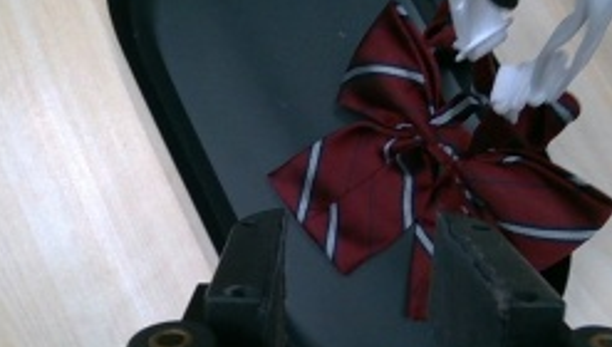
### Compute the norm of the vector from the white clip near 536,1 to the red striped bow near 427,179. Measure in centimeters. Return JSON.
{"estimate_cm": 11.9}

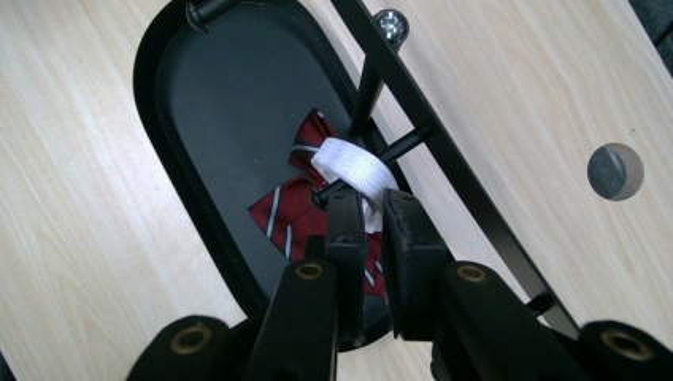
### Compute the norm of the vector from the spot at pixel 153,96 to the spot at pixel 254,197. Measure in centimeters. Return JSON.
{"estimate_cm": 11.9}

